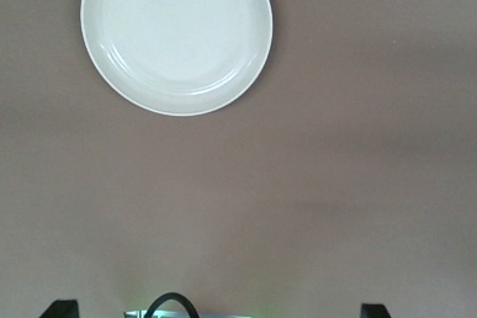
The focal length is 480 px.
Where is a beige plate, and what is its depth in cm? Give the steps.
Pixel: (178, 20)
Edge pixels: (80, 20), (273, 20)
Apparent size = 273 - 80 = 193 px
Actual size ≈ 20.0 cm
Distance = focal length · actual size / apparent size = 480 · 20.0 / 193 = 49.7 cm
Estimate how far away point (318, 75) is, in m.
0.546
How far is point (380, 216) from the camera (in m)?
0.630
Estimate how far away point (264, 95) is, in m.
0.555
